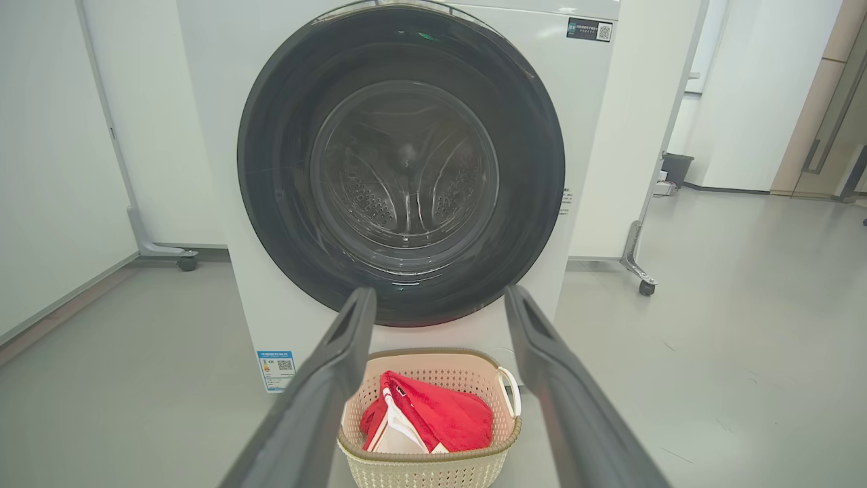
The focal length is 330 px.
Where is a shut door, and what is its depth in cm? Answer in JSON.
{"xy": [534, 170], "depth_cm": 49.4}
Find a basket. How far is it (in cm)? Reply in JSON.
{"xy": [433, 356], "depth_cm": 61.9}
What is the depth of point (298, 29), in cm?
41.7
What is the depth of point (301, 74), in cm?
43.0
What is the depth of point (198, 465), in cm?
48.5
